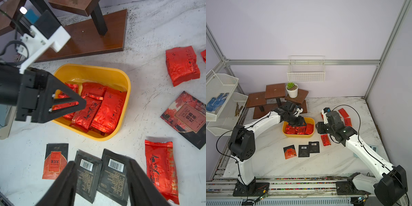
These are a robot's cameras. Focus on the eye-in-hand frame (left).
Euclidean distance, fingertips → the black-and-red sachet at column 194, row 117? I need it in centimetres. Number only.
25.0

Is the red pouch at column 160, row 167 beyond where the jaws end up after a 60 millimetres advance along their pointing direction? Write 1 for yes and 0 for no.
1

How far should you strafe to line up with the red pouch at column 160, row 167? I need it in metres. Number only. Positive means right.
0.118

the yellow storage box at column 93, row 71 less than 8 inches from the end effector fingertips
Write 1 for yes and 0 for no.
0

